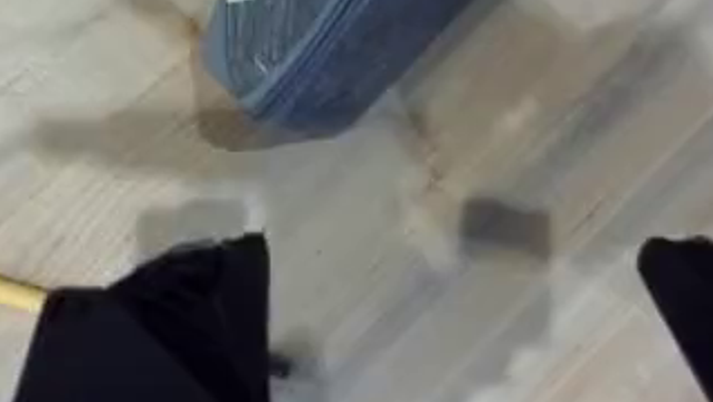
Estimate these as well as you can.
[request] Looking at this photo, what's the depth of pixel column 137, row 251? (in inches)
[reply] 13.9
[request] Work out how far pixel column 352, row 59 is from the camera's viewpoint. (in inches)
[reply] 12.3
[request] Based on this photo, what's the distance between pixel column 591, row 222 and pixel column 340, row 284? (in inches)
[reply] 4.8
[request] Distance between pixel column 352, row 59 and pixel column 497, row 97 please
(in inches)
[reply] 4.0
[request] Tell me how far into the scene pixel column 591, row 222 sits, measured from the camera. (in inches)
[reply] 15.6
